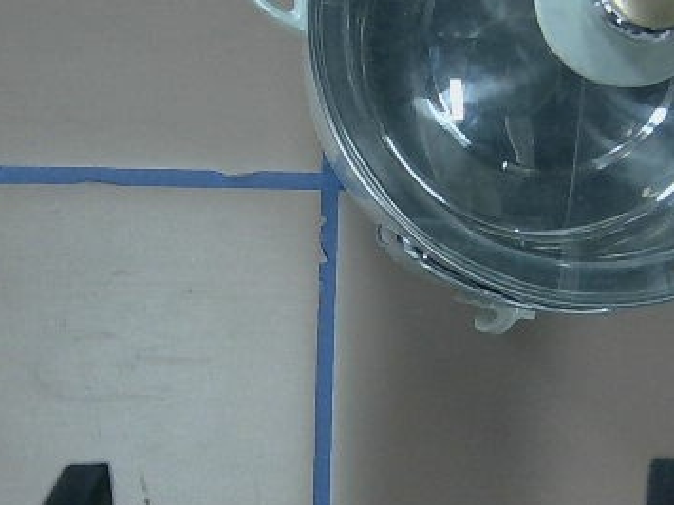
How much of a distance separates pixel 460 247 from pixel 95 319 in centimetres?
23.8

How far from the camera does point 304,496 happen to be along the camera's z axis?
514 millimetres

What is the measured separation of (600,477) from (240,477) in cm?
20.8

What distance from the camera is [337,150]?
0.365 metres

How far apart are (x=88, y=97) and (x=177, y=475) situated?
0.222 metres

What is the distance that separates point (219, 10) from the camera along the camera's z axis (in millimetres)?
488

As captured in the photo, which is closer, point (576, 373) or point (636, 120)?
point (636, 120)

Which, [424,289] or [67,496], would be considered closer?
[67,496]

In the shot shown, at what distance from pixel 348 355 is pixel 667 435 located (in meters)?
0.187

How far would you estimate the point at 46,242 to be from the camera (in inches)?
19.71

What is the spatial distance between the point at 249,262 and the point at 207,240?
0.027 metres

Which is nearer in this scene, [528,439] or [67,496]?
[67,496]

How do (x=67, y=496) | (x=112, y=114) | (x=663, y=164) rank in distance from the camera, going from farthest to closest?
(x=112, y=114) > (x=663, y=164) > (x=67, y=496)

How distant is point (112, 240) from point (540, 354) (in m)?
0.250

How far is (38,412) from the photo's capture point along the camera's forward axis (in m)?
0.510

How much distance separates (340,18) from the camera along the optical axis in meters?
0.366

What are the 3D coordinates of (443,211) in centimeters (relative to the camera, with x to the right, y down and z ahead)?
(4.4, -1.7, 37.4)

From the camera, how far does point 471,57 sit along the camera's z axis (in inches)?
16.50

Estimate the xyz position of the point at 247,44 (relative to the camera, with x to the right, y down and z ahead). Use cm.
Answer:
(-4.9, -11.4, 49.0)

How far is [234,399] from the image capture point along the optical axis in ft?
1.670

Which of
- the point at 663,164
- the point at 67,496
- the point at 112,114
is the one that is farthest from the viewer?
the point at 112,114

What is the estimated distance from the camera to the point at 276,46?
0.490m

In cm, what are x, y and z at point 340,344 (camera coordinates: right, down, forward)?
(0.2, 5.3, 50.5)
